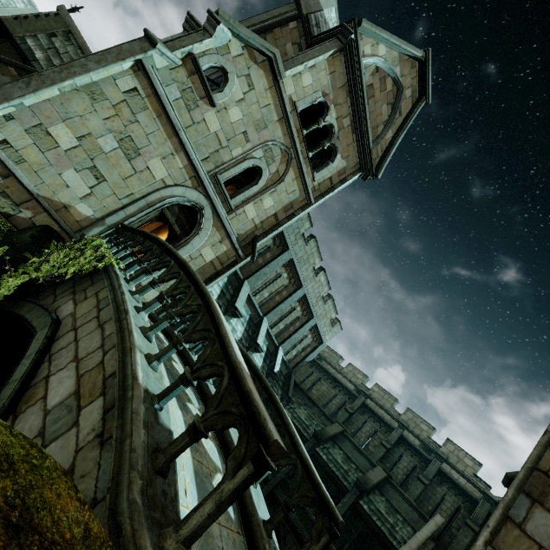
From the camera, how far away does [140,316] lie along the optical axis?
4760 mm

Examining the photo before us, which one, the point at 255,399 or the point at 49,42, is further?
the point at 49,42

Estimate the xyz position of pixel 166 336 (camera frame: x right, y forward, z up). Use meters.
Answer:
(-3.38, 8.71, -1.92)

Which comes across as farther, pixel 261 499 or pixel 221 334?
pixel 261 499

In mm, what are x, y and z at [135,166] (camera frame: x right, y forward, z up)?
(-4473, 8959, 3469)

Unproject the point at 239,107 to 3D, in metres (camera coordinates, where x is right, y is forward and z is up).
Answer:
(-1.30, 10.32, 6.22)

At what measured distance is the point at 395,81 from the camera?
13857 millimetres

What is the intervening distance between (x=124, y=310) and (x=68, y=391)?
50.0 inches

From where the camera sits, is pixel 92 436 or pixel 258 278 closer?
pixel 92 436

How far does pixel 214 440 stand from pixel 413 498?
18880 millimetres

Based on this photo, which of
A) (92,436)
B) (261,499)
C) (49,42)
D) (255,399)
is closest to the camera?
(255,399)

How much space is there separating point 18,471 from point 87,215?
950cm

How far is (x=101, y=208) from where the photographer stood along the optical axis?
29.0 ft

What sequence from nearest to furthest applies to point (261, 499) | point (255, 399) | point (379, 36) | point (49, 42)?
1. point (255, 399)
2. point (261, 499)
3. point (379, 36)
4. point (49, 42)

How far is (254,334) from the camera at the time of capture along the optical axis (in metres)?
17.2

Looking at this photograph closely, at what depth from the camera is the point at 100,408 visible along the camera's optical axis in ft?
10.5

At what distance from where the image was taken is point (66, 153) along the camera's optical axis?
7.91 metres

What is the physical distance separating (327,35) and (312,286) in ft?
44.5

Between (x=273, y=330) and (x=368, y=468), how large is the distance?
10205 millimetres

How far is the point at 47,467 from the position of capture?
3.69 feet

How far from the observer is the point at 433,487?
17880 millimetres

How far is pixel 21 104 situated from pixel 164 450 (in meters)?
9.14

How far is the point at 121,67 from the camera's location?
7.85 metres
